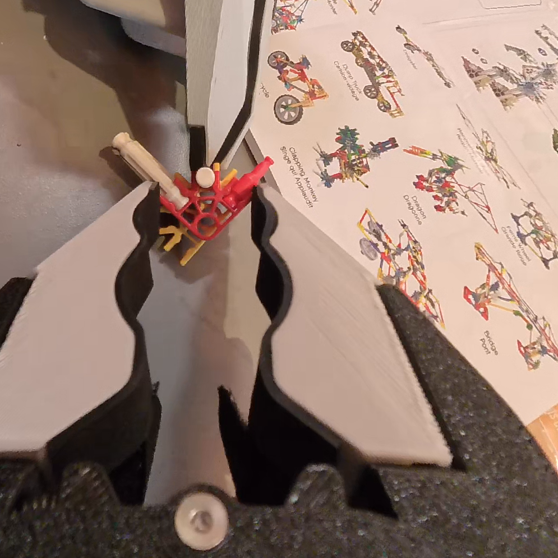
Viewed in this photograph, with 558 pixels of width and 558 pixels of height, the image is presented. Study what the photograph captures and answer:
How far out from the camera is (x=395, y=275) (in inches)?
7.42

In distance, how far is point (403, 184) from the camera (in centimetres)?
20.3

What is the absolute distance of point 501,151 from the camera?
0.245 m

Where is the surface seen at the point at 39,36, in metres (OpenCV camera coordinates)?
(-0.093, -0.094, 0.152)

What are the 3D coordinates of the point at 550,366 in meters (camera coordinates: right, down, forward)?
(0.106, 0.033, 0.209)

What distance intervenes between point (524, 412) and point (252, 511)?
0.559 ft

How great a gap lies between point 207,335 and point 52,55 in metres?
0.122

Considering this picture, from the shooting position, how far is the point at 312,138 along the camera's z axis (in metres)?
0.187

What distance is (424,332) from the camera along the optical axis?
0.089 metres

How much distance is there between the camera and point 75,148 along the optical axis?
0.494 ft

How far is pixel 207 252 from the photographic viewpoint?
167mm

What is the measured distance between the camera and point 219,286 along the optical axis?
0.545ft

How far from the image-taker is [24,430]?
62 millimetres

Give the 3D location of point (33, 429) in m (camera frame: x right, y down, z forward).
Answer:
(-0.036, 0.021, 0.062)
